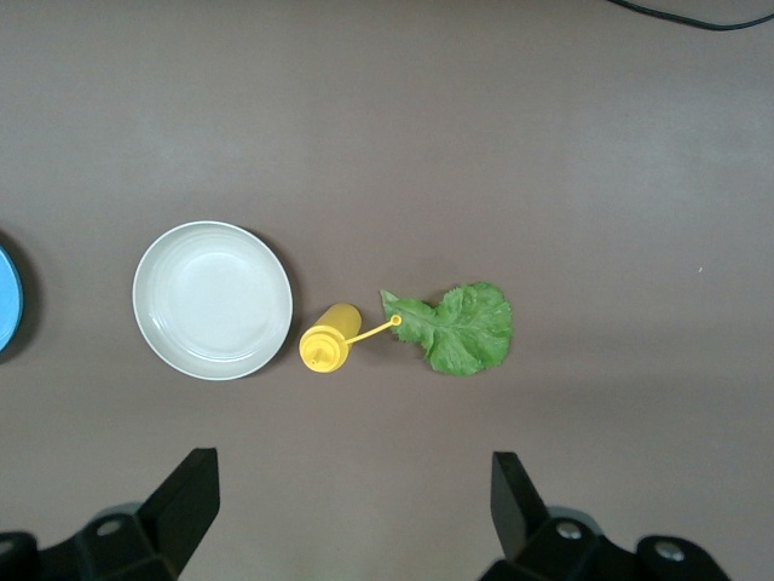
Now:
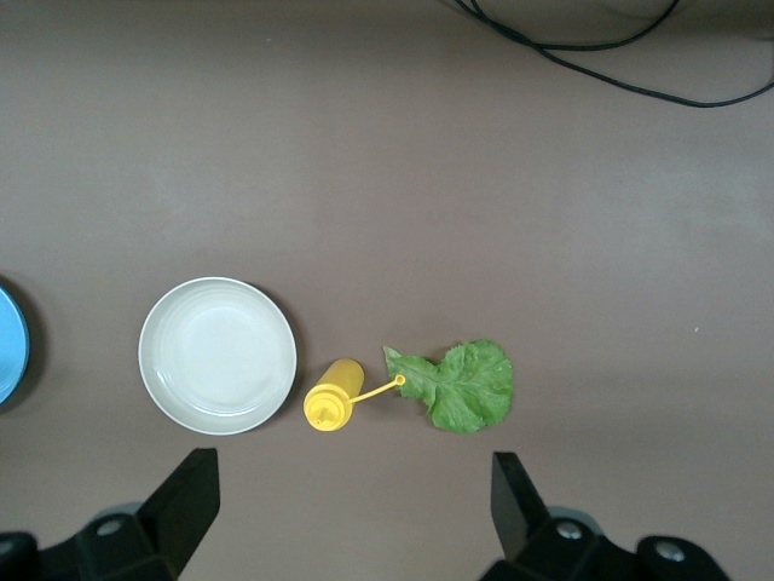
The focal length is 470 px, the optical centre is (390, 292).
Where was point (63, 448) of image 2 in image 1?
[64, 395]
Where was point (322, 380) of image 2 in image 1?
[317, 323]
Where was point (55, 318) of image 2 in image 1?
[46, 267]
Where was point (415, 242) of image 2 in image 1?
[412, 182]
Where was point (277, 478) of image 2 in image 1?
[277, 422]
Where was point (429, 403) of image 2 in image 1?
[427, 347]
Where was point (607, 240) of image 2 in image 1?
[611, 177]
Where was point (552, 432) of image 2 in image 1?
[550, 375]
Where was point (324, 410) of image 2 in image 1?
[320, 351]
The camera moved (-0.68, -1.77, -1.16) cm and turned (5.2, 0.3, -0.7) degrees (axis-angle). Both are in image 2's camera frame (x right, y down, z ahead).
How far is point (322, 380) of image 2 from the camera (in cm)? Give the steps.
In image 1: (317, 323)
Lens distortion: small
With the camera's turn undone = (317, 323) rotated by (-5.2, -0.3, 0.7) degrees = (313, 365)
Disparity in y = 365 - 380 = -15 px
Pixels from centre = 365 - 292 = 73 px
Depth = (focal length × move down - pixels from centre × move ahead) / disparity = (470 × (-1.77) - 73 × (-1.16)) / (-15) = (-831.9 - (-84.68)) / (-15) = -747.22 / (-15) = 49.8 cm
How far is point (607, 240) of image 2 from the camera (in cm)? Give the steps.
In image 1: (611, 177)
Lens distortion: small
With the camera's turn undone = (611, 177) rotated by (-5.2, -0.3, 0.7) degrees = (605, 224)
Disparity in y = 224 - 240 = -16 px
Pixels from centre = 224 - 292 = -68 px
Depth = (focal length × move down - pixels from centre × move ahead) / disparity = (470 × (-1.77) - (-68) × (-1.16)) / (-16) = (-831.9 - 78.88) / (-16) = -910.78 / (-16) = 56.9 cm
